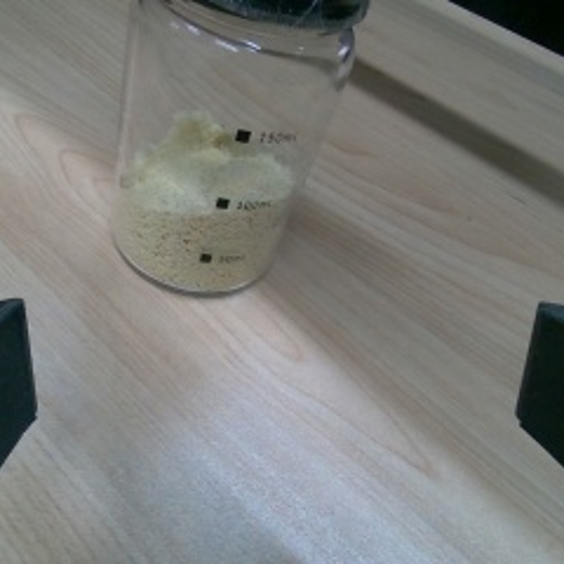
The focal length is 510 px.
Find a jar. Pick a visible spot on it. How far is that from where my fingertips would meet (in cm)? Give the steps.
Where the fingertips would meet: pixel (269, 311), depth ≈ 11.2 cm
Jar: pixel (238, 64), depth ≈ 11.3 cm
Forward = object depth − fingertip depth = 11.3 − 11.2 = 0.1 cm
Right of the fingertips ≈ -0.7 cm
Down from the fingertips ≈ -5.4 cm
Total distance = √(forward² + right² + down²) = √(0.1² + (-0.7)² + (-5.4)²) = 5.4 cm
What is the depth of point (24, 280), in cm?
15.8
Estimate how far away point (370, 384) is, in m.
0.161
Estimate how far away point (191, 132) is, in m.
0.128
